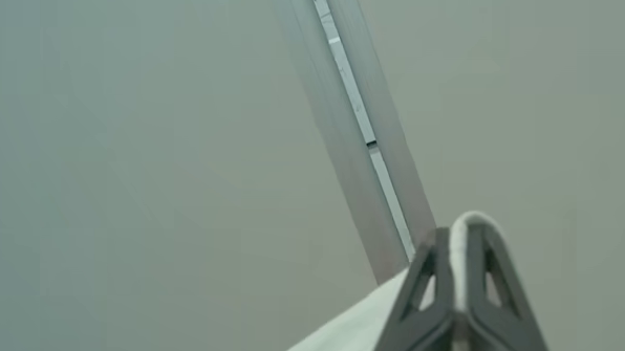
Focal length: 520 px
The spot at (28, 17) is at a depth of 65.3cm.
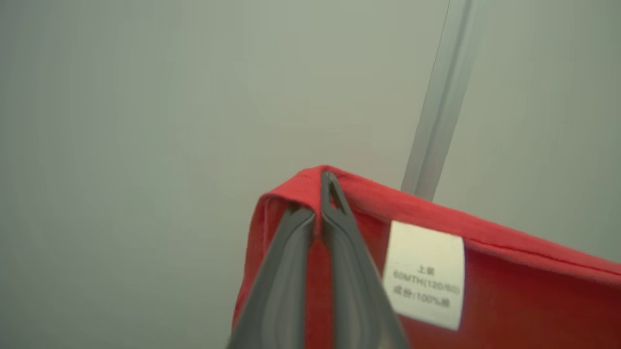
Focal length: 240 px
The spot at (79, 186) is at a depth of 37.4cm.
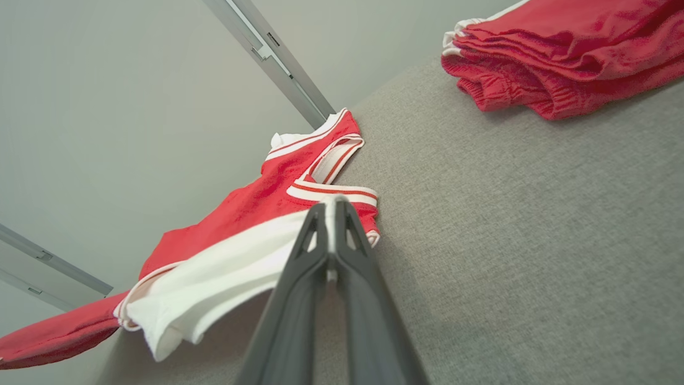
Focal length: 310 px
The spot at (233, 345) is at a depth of 24.3cm.
